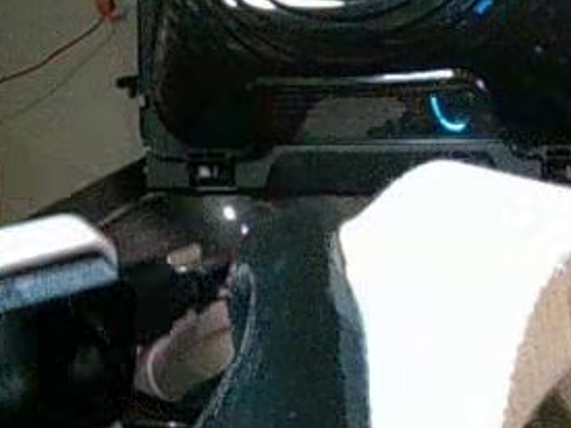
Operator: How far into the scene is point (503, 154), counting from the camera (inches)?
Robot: 28.3 in
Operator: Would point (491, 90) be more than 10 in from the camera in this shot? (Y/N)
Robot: Y
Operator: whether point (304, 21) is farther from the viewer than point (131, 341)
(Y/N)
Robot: Y
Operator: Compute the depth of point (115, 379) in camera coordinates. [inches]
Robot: 7.7 in
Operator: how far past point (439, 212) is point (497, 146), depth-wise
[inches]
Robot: 25.3 in
